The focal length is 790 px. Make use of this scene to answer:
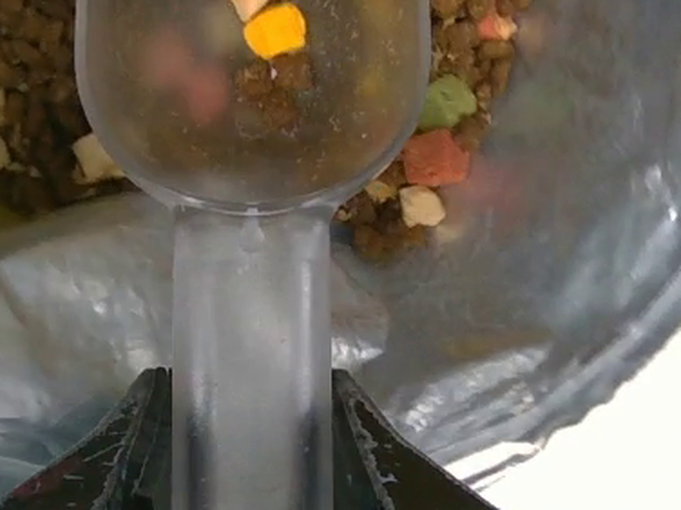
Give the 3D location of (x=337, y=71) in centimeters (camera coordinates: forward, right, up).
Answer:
(12.3, -0.1, 2.8)

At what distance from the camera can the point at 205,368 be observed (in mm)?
114

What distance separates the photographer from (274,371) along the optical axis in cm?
11.4

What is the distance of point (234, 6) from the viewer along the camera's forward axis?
0.398ft

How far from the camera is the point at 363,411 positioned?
11.7cm

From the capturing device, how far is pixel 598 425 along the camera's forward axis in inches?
11.44

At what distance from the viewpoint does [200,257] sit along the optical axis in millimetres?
117

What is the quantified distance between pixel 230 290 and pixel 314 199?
19mm

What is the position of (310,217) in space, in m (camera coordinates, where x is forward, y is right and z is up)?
(0.120, -0.005, 0.006)

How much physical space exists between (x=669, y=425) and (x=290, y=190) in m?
0.22

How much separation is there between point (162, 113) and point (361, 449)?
5.8 centimetres

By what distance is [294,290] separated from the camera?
117mm

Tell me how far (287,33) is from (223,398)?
0.185ft

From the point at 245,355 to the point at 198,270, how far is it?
1.5 cm

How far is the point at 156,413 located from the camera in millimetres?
116

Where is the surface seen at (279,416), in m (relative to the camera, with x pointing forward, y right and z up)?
(0.113, -0.009, -0.024)

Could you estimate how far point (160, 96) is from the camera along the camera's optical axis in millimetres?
118

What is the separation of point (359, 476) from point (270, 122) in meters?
0.06
